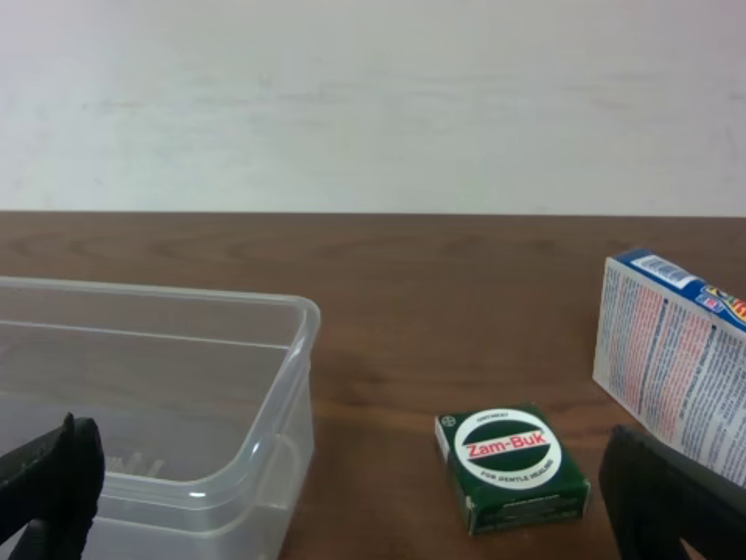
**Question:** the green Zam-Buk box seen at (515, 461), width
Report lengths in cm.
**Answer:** about 6.3 cm

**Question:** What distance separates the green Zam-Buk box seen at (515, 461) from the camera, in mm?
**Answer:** about 266 mm

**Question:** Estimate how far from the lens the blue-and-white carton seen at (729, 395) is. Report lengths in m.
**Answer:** about 0.248 m

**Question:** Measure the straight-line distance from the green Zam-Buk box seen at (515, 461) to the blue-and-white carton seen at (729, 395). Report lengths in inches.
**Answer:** about 4.3 in

